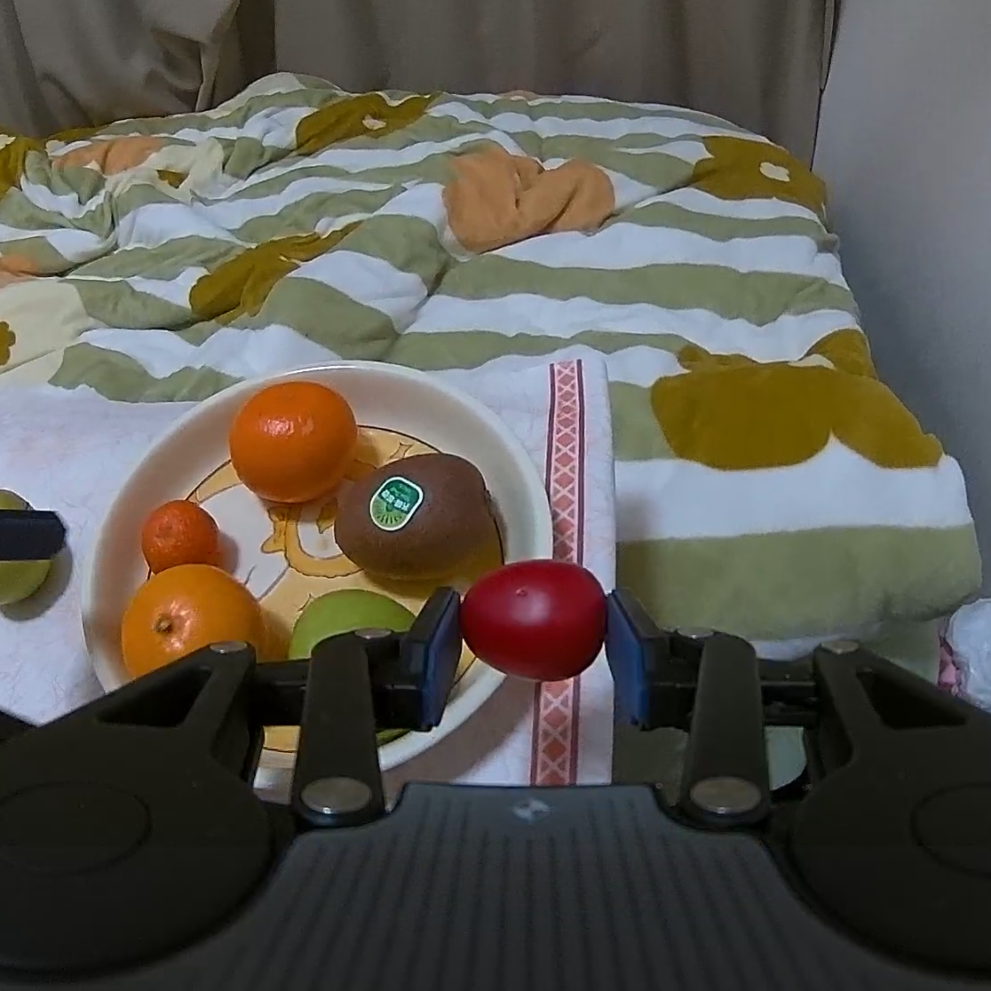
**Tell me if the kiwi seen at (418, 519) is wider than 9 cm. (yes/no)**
No

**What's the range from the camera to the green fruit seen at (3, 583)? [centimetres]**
23.7 cm

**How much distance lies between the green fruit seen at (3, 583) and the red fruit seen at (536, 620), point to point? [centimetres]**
27.2 cm

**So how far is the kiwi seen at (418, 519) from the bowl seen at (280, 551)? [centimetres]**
8.1 cm

